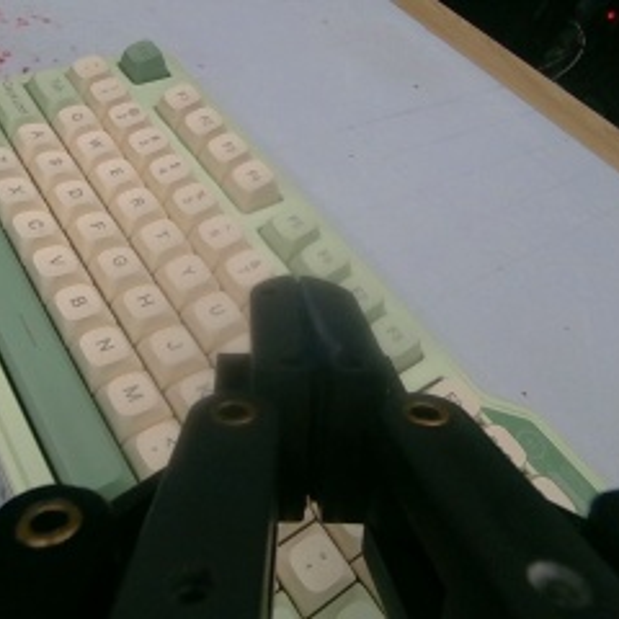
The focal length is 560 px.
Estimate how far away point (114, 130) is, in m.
0.235
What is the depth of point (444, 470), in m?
0.063
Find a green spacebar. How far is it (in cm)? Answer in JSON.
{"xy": [81, 444], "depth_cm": 15.4}
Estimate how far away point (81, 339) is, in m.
0.172
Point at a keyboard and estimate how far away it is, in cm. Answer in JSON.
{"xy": [101, 212], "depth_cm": 21.0}
